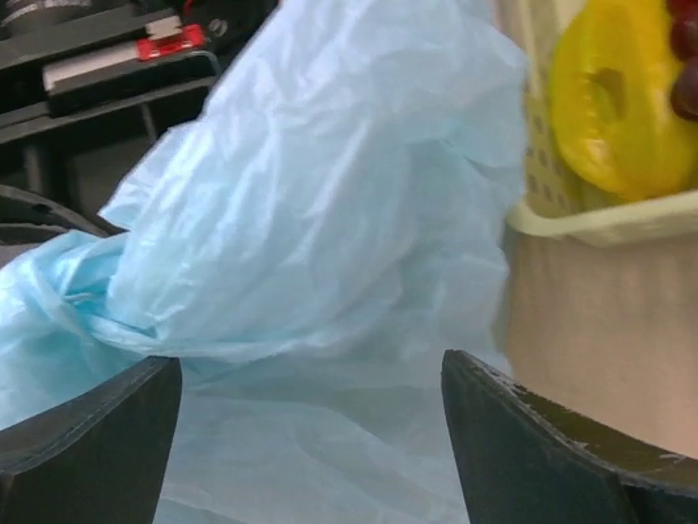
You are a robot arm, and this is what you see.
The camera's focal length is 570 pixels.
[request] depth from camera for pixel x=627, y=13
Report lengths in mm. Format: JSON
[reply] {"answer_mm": 232}
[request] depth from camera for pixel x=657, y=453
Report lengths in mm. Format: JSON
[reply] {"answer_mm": 82}
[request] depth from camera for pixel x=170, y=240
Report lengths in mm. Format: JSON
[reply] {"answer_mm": 116}
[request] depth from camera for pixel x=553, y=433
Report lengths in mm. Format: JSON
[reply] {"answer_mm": 89}
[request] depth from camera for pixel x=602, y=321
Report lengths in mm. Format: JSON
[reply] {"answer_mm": 262}
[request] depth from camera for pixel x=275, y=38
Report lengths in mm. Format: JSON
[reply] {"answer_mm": 128}
